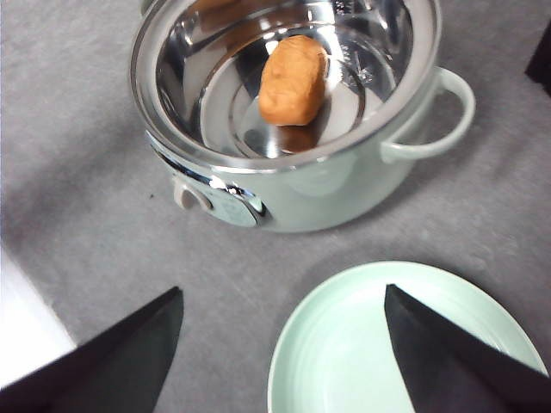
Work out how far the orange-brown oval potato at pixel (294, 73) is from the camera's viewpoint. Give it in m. 0.322 m
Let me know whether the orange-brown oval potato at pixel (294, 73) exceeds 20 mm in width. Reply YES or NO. YES
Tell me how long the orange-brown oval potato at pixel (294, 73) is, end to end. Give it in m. 0.082 m
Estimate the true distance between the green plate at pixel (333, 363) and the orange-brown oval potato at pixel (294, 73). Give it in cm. 24.0 cm
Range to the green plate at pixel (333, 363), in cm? 31.9 cm
